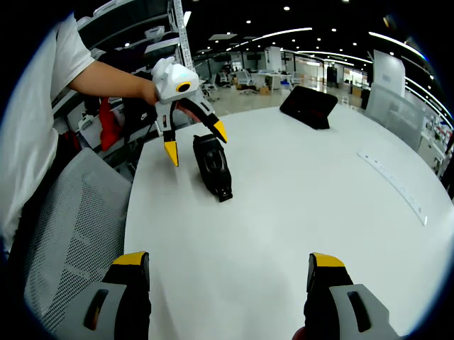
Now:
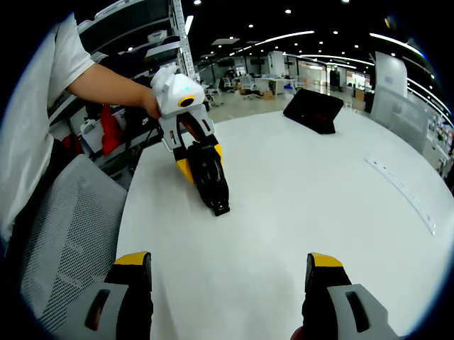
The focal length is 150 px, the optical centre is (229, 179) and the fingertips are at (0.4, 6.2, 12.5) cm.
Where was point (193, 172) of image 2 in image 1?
[198, 161]
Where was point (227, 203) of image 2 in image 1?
[230, 190]
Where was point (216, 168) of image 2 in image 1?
[220, 159]
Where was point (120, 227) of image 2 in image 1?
[127, 218]
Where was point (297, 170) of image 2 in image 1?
[293, 162]
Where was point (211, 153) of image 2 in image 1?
[216, 145]
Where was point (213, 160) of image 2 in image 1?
[218, 151]
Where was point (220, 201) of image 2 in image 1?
[224, 189]
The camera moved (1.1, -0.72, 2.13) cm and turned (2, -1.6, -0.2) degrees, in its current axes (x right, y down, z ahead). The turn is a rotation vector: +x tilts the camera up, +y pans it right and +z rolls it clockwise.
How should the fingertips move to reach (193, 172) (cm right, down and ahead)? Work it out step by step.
Match in image 1: (198, 161)
Lens distortion: small
With the camera's turn undone = (198, 161) rotated by (-2, 1.6, 0.2) degrees = (202, 166)
Disparity in x = 202 - 193 = 9 px, too small to triangulate
Depth ≈ 22.3 cm
Right of the camera = (x - centre x) × depth / focal length = (193 - 229) × 22.3 / 150 = -5.4 cm
Down from the camera = (y - centre y) × depth / focal length = (172 - 179) × 22.3 / 150 = -1.0 cm
From the fingertips = (right, down, depth) - fingertips = (-5.4, -1.0, 22.3) - (0.4, 6.2, 12.5) = (-5.8, -7.2, 9.8) cm
Between the fingers? no
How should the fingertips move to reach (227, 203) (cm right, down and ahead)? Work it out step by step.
Match in image 1: (230, 190)
Lens distortion: small
With the camera's turn undone = (230, 190) rotated by (-2, 1.6, 0.2) degrees = (234, 195)
Disparity in y = 195 - 203 = -8 px, too small to triangulate
Depth ≈ 22.4 cm
Right of the camera = (x - centre x) × depth / focal length = (227 - 229) × 22.4 / 150 = -0.3 cm
Down from the camera = (y - centre y) × depth / focal length = (203 - 179) × 22.4 / 150 = 3.6 cm
From the fingertips = (right, down, depth) - fingertips = (-0.3, 3.6, 22.4) - (0.4, 6.2, 12.5) = (-0.7, -2.6, 9.9) cm
Between the fingers? no
